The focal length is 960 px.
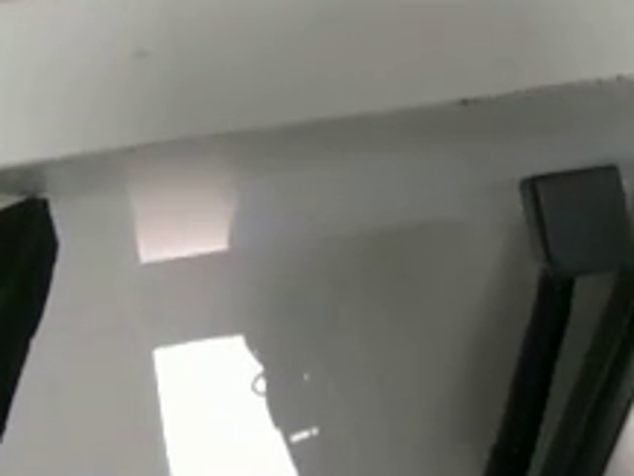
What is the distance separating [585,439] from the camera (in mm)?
426

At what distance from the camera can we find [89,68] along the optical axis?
11.0 cm

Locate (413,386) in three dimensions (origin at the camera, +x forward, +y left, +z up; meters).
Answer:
(0.602, -0.061, -0.095)

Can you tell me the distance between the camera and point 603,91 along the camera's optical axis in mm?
116

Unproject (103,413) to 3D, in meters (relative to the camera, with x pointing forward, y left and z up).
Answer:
(0.589, 0.131, -0.109)

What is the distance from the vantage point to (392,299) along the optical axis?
23.76 inches

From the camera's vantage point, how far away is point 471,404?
0.60 metres

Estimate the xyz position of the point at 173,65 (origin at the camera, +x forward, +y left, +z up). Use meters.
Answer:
(0.109, 0.016, 0.019)

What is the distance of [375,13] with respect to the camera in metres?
0.11

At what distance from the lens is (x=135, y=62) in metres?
0.11

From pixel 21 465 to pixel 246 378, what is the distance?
145 mm

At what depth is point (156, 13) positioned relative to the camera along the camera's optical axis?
0.11 metres

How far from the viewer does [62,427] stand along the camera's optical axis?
0.58 meters
